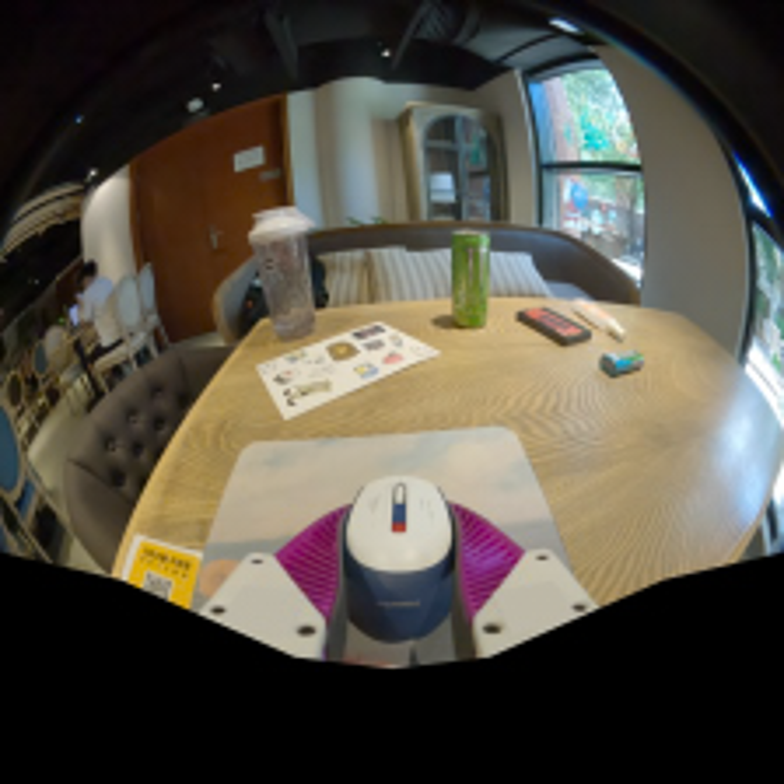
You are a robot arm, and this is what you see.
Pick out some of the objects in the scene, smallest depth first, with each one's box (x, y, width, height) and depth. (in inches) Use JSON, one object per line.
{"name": "grey mouse pad", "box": [192, 427, 378, 182], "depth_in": 9.1}
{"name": "white sticker sheet", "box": [256, 322, 182, 98], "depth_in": 15.1}
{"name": "clear plastic tumbler", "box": [248, 206, 67, 134], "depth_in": 15.1}
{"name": "green can", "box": [452, 231, 38, 98], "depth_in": 15.8}
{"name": "white pen", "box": [570, 301, 56, 42], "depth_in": 19.4}
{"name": "striped cushion", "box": [490, 252, 63, 46], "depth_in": 46.2}
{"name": "striped cushion", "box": [368, 248, 84, 53], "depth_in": 46.6}
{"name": "striped cushion", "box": [318, 248, 53, 60], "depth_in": 50.4}
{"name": "glass door cabinet", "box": [399, 105, 109, 115], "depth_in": 79.1}

